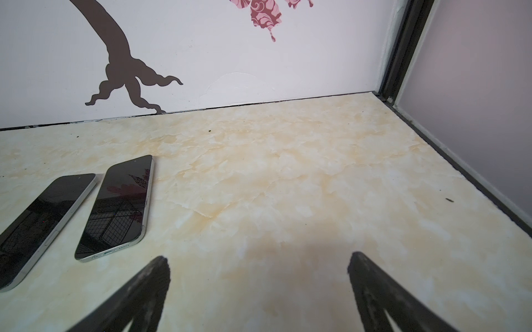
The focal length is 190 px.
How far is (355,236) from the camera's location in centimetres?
19.1

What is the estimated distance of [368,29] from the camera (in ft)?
1.280

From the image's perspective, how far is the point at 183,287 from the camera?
0.172 meters

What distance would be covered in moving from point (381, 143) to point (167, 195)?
0.323 metres

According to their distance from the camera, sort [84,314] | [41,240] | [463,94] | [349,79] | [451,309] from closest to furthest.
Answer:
[451,309] → [84,314] → [41,240] → [463,94] → [349,79]

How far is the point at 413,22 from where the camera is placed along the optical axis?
353 millimetres

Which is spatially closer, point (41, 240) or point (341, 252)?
point (341, 252)

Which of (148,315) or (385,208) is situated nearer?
(148,315)

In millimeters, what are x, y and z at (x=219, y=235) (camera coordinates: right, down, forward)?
(-43, 81, 205)

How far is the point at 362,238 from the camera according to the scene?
0.621 ft

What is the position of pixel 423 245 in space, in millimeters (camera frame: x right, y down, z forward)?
(158, 79, 178)

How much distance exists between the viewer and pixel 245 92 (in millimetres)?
459

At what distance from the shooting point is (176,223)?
0.730 feet

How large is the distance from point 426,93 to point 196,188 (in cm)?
44.2

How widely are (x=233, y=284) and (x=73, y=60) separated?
1.830 feet

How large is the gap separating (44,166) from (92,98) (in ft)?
0.656

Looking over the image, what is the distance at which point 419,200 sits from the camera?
0.697 ft
